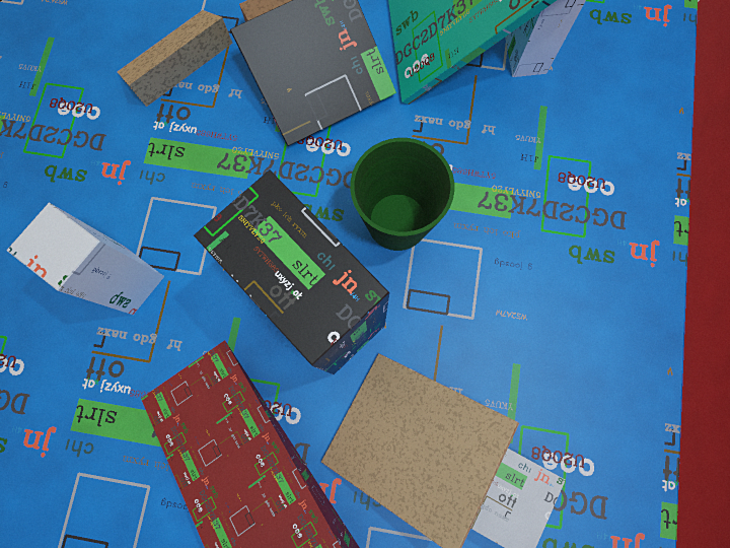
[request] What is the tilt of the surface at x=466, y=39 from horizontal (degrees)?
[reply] 51°
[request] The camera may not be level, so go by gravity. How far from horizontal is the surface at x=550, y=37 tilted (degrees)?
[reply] 90°
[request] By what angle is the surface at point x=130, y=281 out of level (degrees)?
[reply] 90°
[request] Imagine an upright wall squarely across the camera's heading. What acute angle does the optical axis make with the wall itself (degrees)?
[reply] 13°
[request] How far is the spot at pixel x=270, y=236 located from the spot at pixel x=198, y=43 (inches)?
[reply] 10.7 inches
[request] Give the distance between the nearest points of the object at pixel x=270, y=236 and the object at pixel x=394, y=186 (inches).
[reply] 1.3 inches
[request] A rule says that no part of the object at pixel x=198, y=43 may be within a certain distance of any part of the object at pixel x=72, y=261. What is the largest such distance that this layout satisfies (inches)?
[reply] 5.3 inches
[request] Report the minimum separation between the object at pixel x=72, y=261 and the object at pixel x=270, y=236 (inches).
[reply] 3.1 inches
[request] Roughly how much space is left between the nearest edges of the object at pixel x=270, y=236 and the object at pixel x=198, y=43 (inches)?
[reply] 7.7 inches
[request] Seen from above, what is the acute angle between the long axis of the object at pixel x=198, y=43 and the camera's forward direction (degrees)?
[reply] 54°
